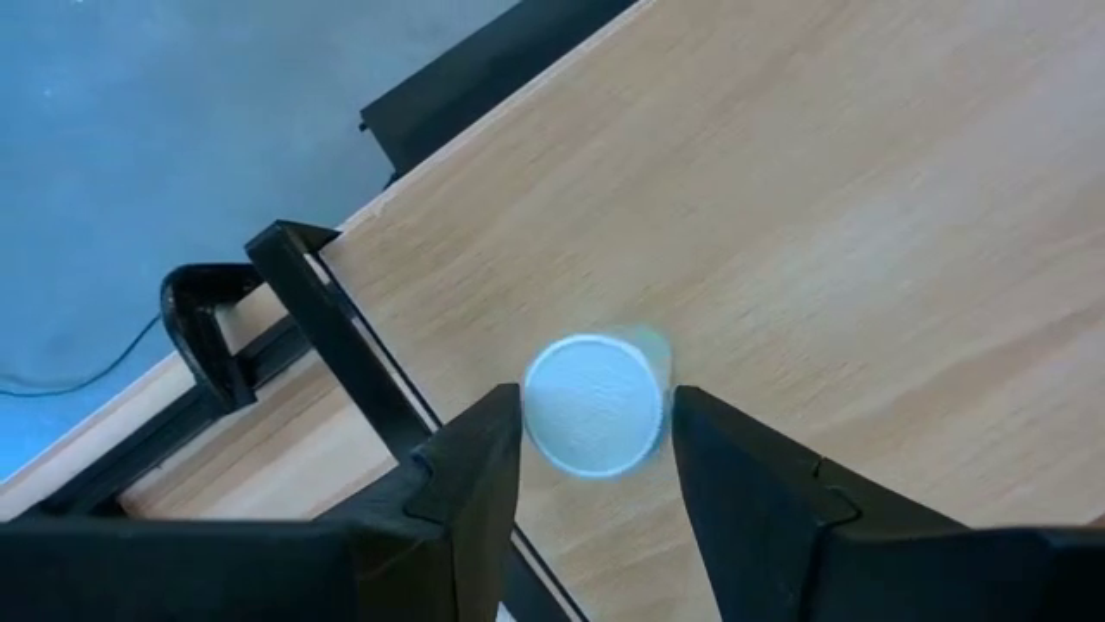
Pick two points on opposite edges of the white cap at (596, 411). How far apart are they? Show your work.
True size ≈ 2.6 cm
Opposite edges: (596, 334), (596, 477)
Apparent size = 477 − 334 = 143 px
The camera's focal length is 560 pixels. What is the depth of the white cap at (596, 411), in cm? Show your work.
Depth = focal length × true size / apparent size = 560 × 2.6 / 143 = 10.2 cm
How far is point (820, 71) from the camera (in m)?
0.157
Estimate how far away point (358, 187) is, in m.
1.121
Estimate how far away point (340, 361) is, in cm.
13.3
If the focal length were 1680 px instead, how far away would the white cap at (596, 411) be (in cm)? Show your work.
Depth = focal length × true size / apparent size = 1680 × 2.6 / 143 = 30.5 cm
